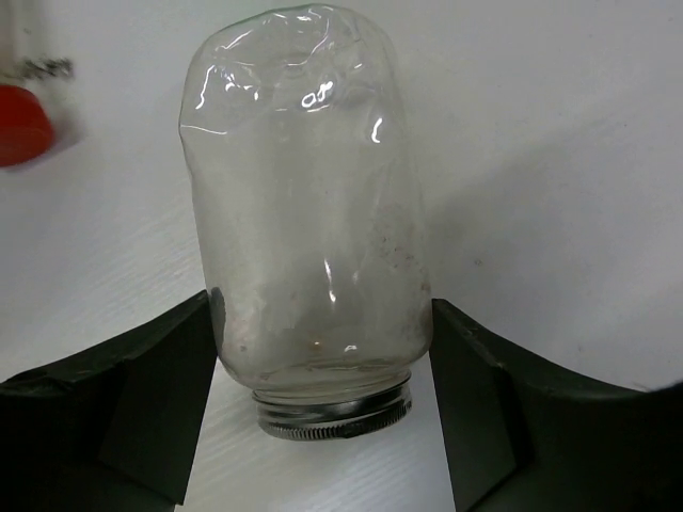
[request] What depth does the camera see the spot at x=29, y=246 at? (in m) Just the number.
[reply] 0.197
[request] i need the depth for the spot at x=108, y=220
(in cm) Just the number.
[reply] 19.9
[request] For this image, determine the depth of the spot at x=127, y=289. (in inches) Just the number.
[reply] 7.7
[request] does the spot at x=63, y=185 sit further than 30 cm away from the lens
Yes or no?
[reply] no
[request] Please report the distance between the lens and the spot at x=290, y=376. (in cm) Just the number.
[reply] 12.9
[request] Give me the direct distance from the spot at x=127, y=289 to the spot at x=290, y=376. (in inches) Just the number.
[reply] 4.4
